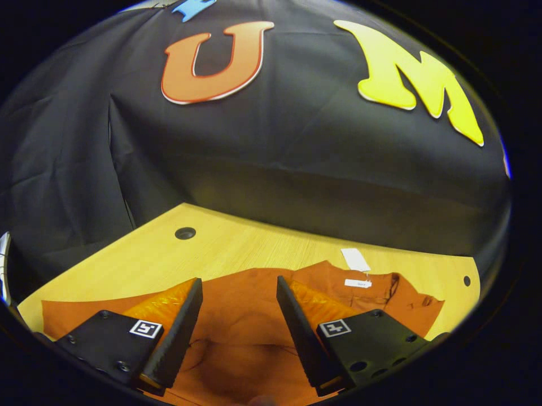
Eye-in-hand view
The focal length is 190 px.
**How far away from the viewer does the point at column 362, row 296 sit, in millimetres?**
251 mm.

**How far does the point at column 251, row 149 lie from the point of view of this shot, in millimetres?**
351 mm.

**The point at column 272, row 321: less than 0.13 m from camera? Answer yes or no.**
No.

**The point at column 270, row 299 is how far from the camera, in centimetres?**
23.8 cm.

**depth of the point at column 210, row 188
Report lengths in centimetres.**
45.0 cm.

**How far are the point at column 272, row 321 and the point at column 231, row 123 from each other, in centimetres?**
40.9 cm.

